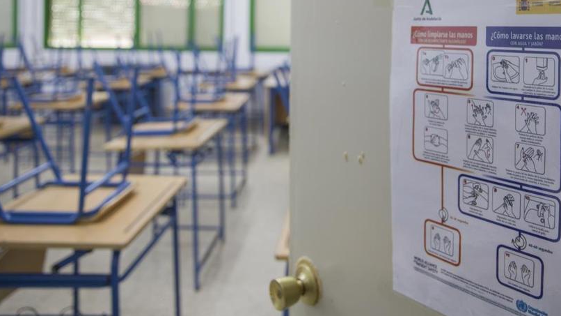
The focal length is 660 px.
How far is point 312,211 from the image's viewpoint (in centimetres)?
84

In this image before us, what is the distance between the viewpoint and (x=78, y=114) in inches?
290

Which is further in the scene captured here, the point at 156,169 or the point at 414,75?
the point at 156,169

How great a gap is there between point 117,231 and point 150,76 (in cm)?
546

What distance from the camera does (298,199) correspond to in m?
0.87

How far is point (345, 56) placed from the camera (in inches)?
29.0

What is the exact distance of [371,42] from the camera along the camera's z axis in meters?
0.70

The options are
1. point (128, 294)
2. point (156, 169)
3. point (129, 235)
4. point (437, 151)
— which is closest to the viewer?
point (437, 151)

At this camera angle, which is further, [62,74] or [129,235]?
[62,74]

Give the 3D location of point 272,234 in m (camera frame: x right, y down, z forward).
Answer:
(-0.05, 0.45, 3.90)

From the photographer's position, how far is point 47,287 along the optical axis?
5.40 ft

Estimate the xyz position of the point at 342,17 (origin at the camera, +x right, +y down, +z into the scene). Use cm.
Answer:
(7, -16, 74)

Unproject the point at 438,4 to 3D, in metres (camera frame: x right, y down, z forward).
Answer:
(0.15, -0.14, 0.61)

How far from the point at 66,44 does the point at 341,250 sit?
886 centimetres

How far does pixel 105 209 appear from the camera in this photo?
5.91 ft

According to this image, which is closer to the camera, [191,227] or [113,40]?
[191,227]

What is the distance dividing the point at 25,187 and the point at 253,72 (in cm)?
329

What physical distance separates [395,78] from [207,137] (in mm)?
2497

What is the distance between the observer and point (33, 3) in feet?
29.5

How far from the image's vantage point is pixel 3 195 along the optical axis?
4578 mm

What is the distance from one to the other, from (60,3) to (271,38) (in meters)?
2.94

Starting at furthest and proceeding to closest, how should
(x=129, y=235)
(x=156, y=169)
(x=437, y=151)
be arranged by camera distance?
(x=156, y=169), (x=129, y=235), (x=437, y=151)

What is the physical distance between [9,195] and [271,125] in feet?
8.90
